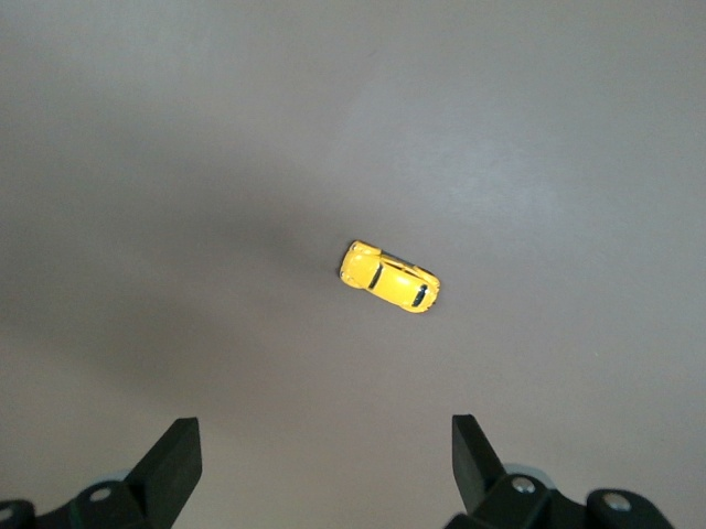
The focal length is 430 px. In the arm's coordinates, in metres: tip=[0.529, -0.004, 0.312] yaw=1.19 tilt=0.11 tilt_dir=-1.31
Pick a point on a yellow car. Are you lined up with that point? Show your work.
Yellow car: pixel (391, 278)
Spot straight below the gripper: (365, 278)
Gap right in the image ~ 0.025 m
Gap up in the image ~ 0.000 m
Image right, in the arm's axes = (cos(yaw), sin(yaw)) = (cos(1.19), sin(1.19)) = (0.372, 0.928)
Image up, in the arm's axes = (-sin(yaw), cos(yaw)) = (-0.928, 0.372)
Move = gap right * image right + gap up * image up = 0.025 * (0.372, 0.928) + 0.000 * (-0.928, 0.372) = (0.009, 0.023) m
Target = tip + move = (0.529, -0.004) + (0.009, 0.023) = (0.538, 0.019) m
Distance to move = sqrt(0.009**2 + 0.023**2) = 0.025 m
Lined up (within 0.02 m)? 0.025 >= 0.02, so no
